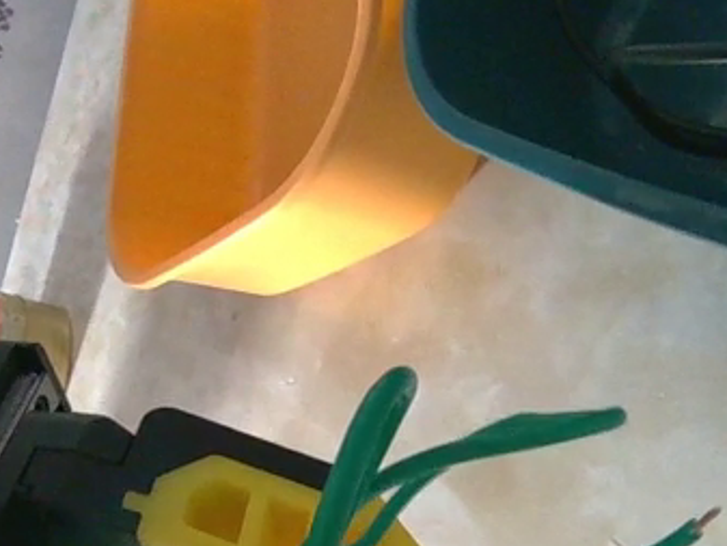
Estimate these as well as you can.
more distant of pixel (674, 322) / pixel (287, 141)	Pixel (287, 141).
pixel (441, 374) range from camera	0.265 metres.
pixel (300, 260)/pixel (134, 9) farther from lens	Pixel (134, 9).
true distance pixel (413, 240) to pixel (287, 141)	0.098 metres.
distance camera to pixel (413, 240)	0.291 metres.
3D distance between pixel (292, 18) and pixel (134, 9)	0.070 metres.
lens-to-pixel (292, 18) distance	0.386 metres.
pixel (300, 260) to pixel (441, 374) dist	0.062 metres.
